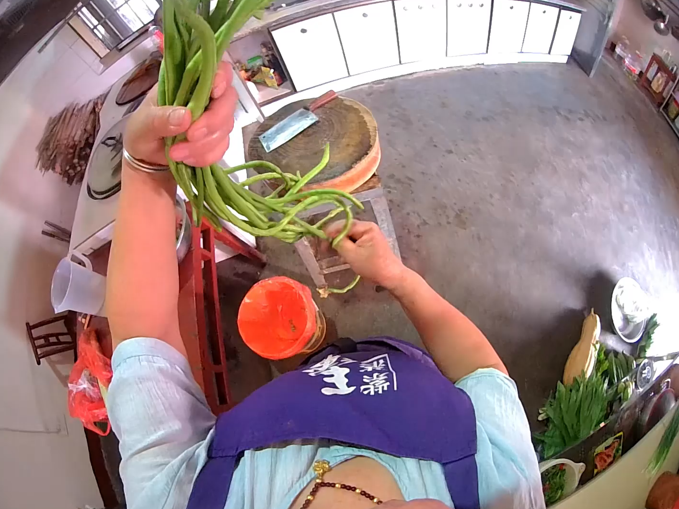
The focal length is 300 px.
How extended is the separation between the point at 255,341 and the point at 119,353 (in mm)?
941

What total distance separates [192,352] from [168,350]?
593 millimetres

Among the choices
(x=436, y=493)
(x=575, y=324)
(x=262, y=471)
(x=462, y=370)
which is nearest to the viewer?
(x=436, y=493)

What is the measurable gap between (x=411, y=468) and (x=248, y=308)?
1.060 metres

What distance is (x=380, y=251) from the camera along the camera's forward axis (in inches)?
15.32

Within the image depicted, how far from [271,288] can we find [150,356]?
91.6cm

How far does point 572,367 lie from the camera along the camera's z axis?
997 millimetres

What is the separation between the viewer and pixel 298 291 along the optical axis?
3.652 feet

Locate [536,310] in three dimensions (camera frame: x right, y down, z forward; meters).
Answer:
(0.996, 0.258, 1.225)

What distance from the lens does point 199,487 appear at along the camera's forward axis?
0.511 feet

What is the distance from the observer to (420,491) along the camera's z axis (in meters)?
0.163

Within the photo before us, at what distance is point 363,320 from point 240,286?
772 mm

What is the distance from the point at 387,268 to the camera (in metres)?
0.387

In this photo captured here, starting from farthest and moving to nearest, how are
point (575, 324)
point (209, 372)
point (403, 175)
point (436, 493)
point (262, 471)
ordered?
point (403, 175), point (575, 324), point (209, 372), point (262, 471), point (436, 493)

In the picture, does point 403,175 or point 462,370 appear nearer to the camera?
point 462,370

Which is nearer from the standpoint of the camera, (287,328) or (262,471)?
(262,471)

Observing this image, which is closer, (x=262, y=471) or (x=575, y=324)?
(x=262, y=471)

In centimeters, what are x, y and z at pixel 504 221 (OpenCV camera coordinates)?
(89.4, -18.9, 141.1)

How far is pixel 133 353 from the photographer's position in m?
0.229

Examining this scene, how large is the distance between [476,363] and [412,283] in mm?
144

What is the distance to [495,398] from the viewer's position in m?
0.272

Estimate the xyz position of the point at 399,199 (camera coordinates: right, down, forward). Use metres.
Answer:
(0.325, -0.300, 1.570)

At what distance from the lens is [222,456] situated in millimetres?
194
